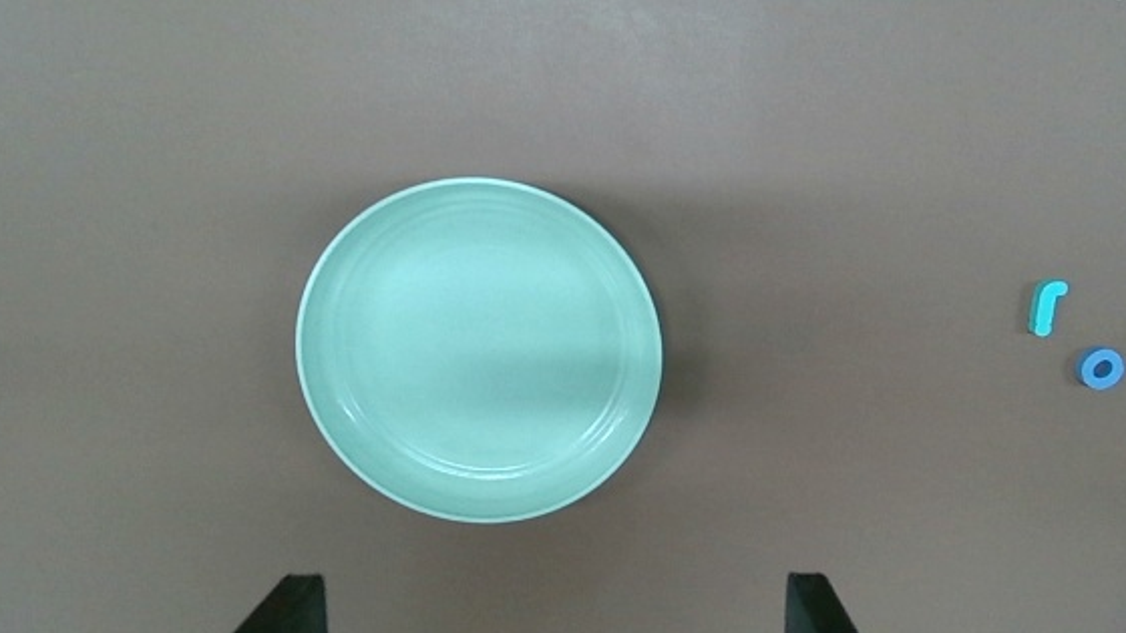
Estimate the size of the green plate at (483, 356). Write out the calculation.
Physical size ≈ 19.5 cm
Edge pixels: (298, 350), (660, 350)
Size in the image = 660 − 298 = 362 px
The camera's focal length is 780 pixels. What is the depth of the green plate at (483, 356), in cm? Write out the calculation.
Depth = focal length × physical size ÷ size in the image = 780 × 19.5 ÷ 362 = 42.0 cm
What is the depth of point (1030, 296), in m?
0.445
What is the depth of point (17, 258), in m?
0.429
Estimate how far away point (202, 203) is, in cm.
42.4
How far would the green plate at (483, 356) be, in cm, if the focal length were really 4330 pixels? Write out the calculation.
Depth = focal length × physical size ÷ size in the image = 4330 × 19.5 ÷ 362 = 233.2 cm
